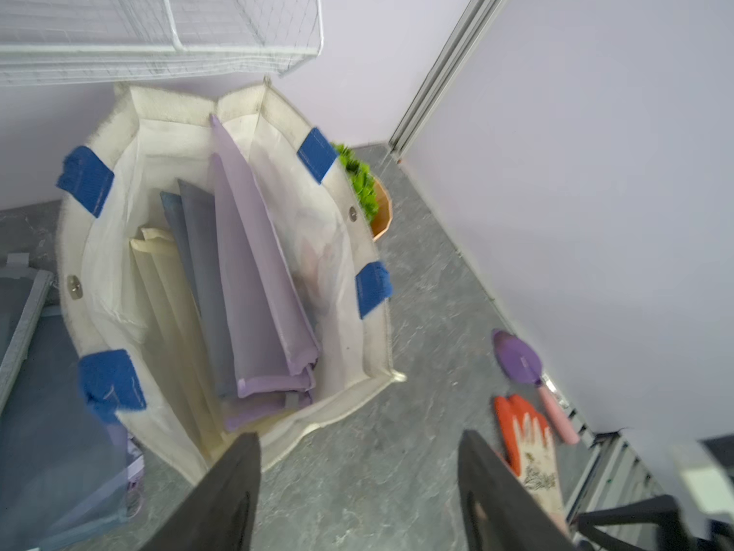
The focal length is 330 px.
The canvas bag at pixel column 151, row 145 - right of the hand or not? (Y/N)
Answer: N
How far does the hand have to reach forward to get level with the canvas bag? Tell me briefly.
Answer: Around 25.2 cm to go.
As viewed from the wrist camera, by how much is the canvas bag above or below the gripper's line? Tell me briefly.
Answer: Go 4.5 cm up.
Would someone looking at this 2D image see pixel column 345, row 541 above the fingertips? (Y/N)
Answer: N.
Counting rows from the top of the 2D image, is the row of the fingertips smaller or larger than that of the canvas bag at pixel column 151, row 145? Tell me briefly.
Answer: The row number is larger for the fingertips.
